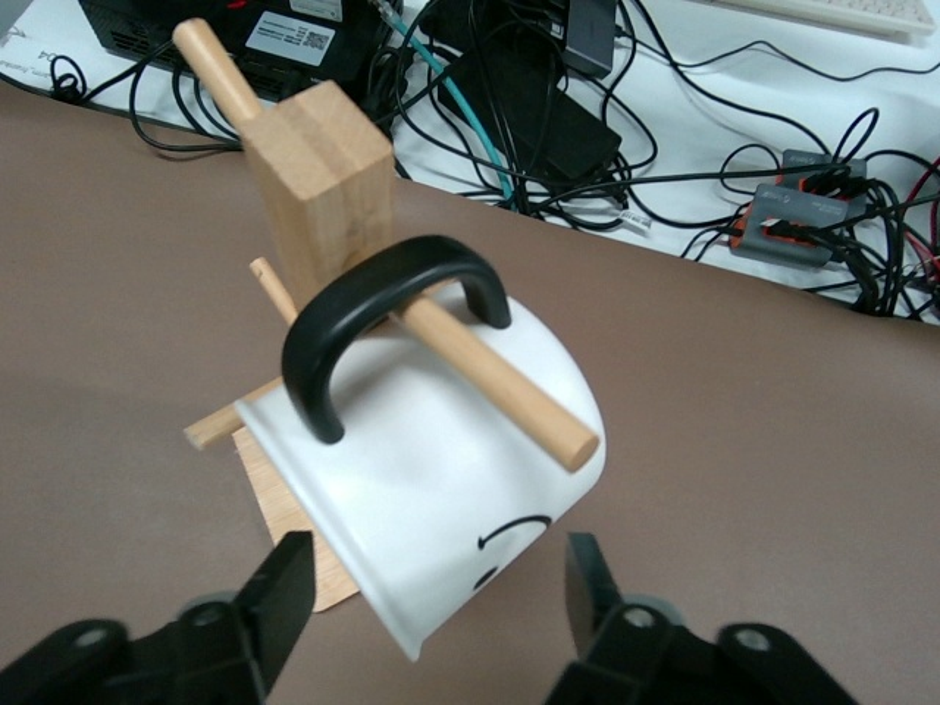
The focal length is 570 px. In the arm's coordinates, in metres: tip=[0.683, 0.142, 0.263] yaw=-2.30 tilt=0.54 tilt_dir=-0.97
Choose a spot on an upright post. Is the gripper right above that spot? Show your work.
Upright post: pixel (316, 169)
Spot straight below the gripper: (438, 574)
Error right in the image ≈ -0.033 m
Error up in the image ≈ 0.075 m
Image right, in the arm's axes = (cos(yaw), sin(yaw)) = (cos(-2.30), sin(-2.30)) = (-0.666, -0.746)
Image up, in the arm's axes = (-sin(yaw), cos(yaw)) = (0.746, -0.666)
Move = error right × image right + error up × image up = -0.033 × (-0.666, -0.746) + 0.075 × (0.746, -0.666) = (0.078, -0.025) m
New position = tip + move = (0.683, 0.142) + (0.078, -0.025) = (0.761, 0.117) m
Distance to move = √(0.078² + (-0.025)²) = 0.082 m
Lined up (within 0.02 m)? 0.082 ≥ 0.02, so no
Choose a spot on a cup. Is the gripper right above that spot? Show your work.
Cup: pixel (442, 470)
Spot straight below the gripper: (438, 574)
Error right in the image ≈ -0.002 m
Error up in the image ≈ 0.023 m
Image right, in the arm's axes = (cos(yaw), sin(yaw)) = (cos(-2.30), sin(-2.30)) = (-0.666, -0.746)
Image up, in the arm's axes = (-sin(yaw), cos(yaw)) = (0.746, -0.666)
Move = error right × image right + error up × image up = -0.002 × (-0.666, -0.746) + 0.023 × (0.746, -0.666) = (0.018, -0.014) m
New position = tip + move = (0.683, 0.142) + (0.018, -0.014) = (0.701, 0.128) m
Distance to move = √(0.018² + (-0.014)²) = 0.023 m
Lined up (within 0.02 m)? 0.023 ≥ 0.02, so no
